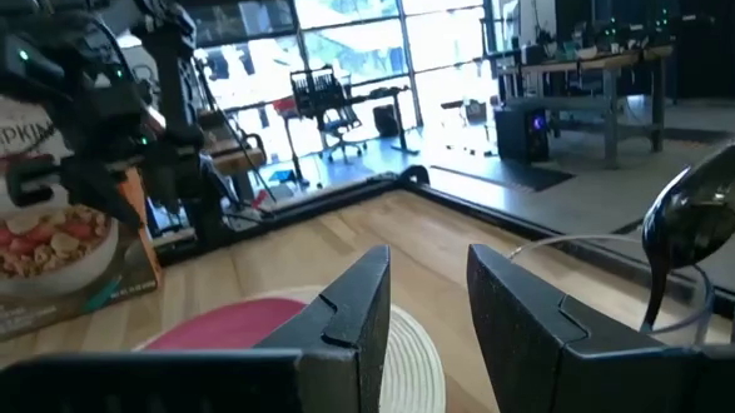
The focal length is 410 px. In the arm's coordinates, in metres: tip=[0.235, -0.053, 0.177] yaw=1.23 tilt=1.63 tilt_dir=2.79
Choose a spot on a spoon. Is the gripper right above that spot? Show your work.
Spoon: pixel (688, 218)
Where the gripper would land: below the picture
Offset right in the picture ≈ 0.119 m
Offset up in the picture ≈ 0.077 m
Picture right, in the arm's axes = (cos(yaw), sin(yaw)) = (cos(1.23), sin(1.23)) = (0.334, 0.942)
Picture up, in the arm's axes = (-sin(yaw), cos(yaw)) = (-0.942, 0.334)
Move = offset right · picture right + offset up · picture up = 0.119 · (0.334, 0.942) + 0.077 · (-0.942, 0.334) = (-0.033, 0.138) m
Target = tip + move = (0.235, -0.053) + (-0.033, 0.138) = (0.202, 0.085) m
Length of the move = √((-0.033)² + 0.138²) = 0.142 m
Lined up (within 0.02 m)? 0.142 ≥ 0.02, so no
